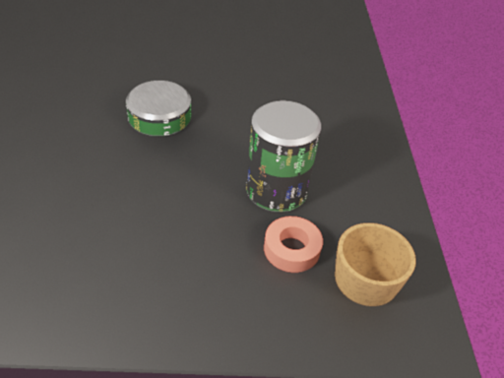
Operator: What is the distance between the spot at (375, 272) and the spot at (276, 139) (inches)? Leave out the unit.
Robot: 7
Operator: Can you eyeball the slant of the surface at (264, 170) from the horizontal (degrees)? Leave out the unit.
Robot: 90
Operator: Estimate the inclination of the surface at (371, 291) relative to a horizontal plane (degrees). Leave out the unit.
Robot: 84
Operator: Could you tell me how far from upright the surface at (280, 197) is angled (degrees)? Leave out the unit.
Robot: 0
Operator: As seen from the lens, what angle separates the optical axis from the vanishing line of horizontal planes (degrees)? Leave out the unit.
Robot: 46
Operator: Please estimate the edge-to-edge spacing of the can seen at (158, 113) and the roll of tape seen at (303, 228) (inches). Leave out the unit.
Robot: 8
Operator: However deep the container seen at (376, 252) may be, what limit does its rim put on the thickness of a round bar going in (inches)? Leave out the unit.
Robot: 3
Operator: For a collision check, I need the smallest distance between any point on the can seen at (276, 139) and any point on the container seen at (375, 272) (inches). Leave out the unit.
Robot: 3
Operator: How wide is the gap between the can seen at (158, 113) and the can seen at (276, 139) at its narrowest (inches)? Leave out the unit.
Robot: 5
